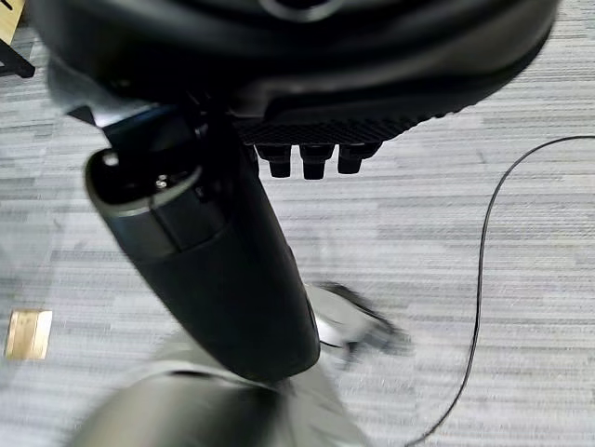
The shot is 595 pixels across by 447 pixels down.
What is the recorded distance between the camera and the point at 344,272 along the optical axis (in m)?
0.686

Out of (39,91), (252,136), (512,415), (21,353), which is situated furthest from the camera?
(39,91)

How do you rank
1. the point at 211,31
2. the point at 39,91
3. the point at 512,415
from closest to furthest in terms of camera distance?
the point at 211,31, the point at 512,415, the point at 39,91

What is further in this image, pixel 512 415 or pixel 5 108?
pixel 5 108

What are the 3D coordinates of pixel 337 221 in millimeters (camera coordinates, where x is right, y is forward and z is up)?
(106, 723, 30)

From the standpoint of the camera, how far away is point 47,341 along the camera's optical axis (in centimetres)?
74.9

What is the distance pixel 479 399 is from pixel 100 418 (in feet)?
2.368

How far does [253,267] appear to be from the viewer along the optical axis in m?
0.063

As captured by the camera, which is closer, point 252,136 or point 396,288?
point 252,136

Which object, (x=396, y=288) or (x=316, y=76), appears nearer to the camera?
(x=316, y=76)

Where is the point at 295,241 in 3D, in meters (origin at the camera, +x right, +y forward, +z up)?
(-0.005, 0.724, -0.023)

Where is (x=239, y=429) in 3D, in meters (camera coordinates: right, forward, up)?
(-0.026, 0.126, -0.089)

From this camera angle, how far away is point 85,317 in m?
0.754

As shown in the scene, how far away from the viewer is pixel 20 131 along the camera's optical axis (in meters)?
0.990

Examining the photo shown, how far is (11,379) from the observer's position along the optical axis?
2.415 feet

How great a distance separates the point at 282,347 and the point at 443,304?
2.186ft

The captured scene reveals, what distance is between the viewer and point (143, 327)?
2.362 feet

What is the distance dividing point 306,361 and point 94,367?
0.857m

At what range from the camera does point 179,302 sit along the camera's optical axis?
0.063 meters

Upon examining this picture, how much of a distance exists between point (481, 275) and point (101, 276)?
0.980 m

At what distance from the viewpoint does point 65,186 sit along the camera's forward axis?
888 mm

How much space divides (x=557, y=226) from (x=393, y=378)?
517 millimetres
